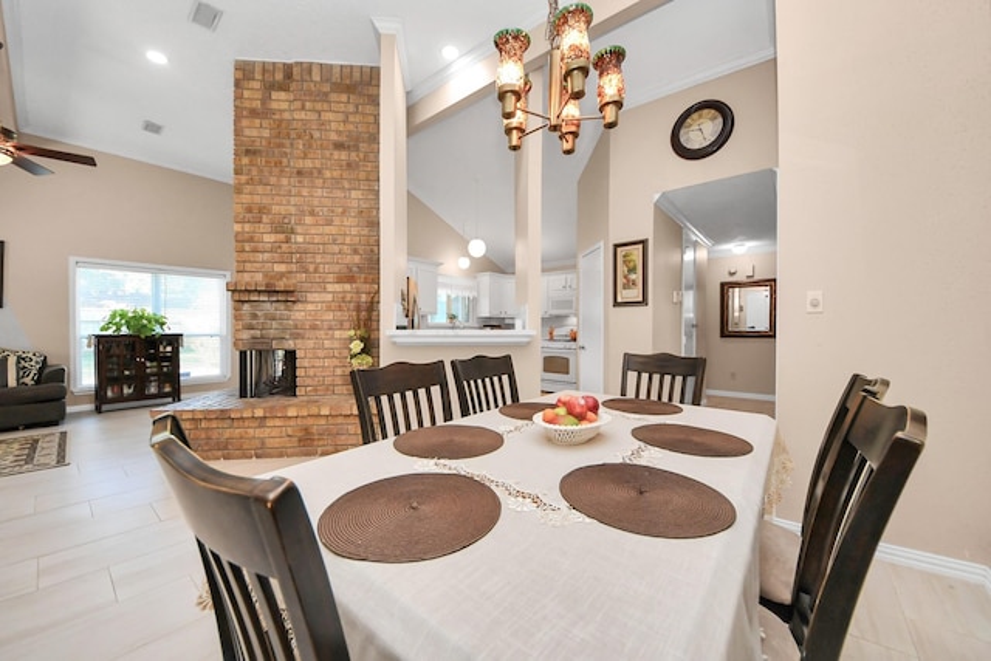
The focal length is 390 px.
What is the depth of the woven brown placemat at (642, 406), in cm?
166.4
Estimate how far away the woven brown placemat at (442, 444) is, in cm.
118.7
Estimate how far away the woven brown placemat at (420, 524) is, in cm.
72.3
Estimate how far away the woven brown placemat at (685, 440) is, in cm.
119.2
